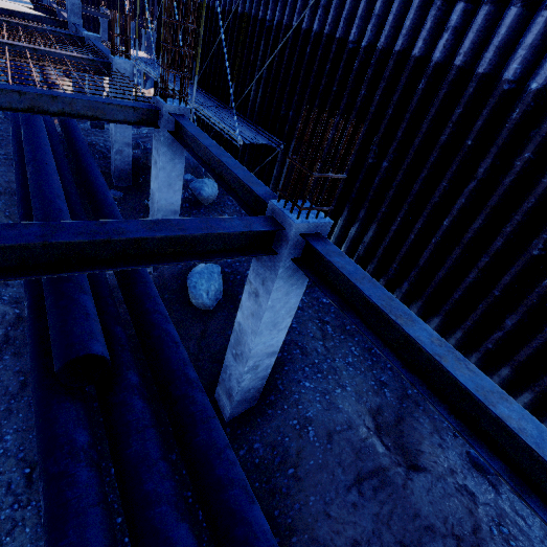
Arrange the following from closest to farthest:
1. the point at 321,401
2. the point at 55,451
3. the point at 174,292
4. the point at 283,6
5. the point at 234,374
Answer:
the point at 55,451, the point at 234,374, the point at 321,401, the point at 174,292, the point at 283,6

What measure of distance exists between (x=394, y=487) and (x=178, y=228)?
16.9 feet

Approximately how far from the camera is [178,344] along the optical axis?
222 inches

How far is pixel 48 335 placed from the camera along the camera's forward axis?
4998 millimetres

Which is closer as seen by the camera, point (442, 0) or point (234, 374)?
point (234, 374)

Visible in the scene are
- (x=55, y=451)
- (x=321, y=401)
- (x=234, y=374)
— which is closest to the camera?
(x=55, y=451)

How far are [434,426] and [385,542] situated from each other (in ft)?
7.55

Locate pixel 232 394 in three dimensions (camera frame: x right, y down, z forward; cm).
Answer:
(-76, 223, 592)

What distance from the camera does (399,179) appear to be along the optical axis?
7.88 m

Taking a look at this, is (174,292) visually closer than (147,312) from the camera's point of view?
No

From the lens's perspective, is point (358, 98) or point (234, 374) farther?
point (358, 98)

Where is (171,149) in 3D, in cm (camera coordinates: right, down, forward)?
(-237, -281, 773)

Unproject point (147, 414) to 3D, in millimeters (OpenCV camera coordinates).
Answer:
(-1781, 2008, 4489)

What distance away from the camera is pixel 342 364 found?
7165 mm

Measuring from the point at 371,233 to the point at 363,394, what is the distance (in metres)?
3.96

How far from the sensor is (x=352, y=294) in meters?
3.73

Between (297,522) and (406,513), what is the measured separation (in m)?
1.67

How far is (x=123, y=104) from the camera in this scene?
6.88m

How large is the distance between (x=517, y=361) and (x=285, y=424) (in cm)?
435

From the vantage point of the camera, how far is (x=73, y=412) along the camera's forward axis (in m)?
4.17

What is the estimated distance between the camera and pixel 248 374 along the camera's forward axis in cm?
560

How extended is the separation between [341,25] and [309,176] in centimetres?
358

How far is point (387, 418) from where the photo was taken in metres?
6.41
